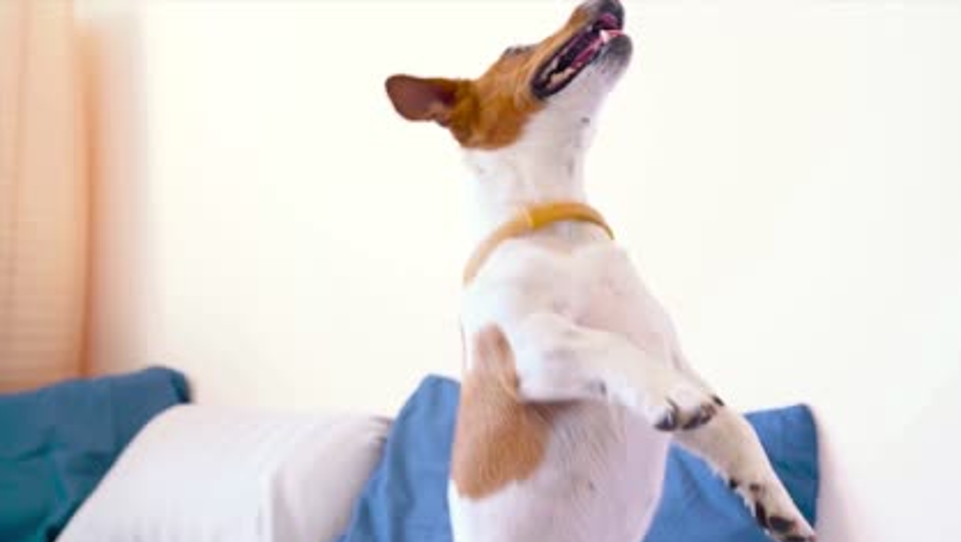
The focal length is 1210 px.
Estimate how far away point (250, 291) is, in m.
1.819
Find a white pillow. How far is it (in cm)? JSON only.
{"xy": [224, 501], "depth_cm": 143.0}
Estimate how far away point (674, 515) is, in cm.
116.3
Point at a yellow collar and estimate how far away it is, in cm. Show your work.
Position in the image: (533, 224)
Endpoints: (466, 264), (588, 206)
Apparent span = sqrt((588 - 466)**2 + (264 - 206)**2) = 135 px
Real span ~ 7.7 cm
Depth = focal length * real span / apparent span = 1210 * 7.7 / 135 = 69.0 cm
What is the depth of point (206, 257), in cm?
189.6
